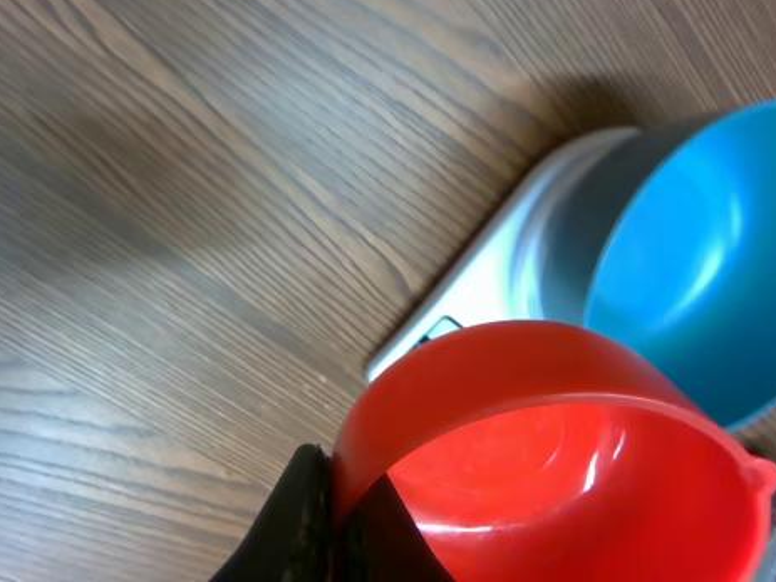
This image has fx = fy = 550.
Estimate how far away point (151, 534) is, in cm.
32.6
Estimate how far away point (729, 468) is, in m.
0.077
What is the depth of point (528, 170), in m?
0.314
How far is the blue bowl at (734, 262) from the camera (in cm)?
28.3
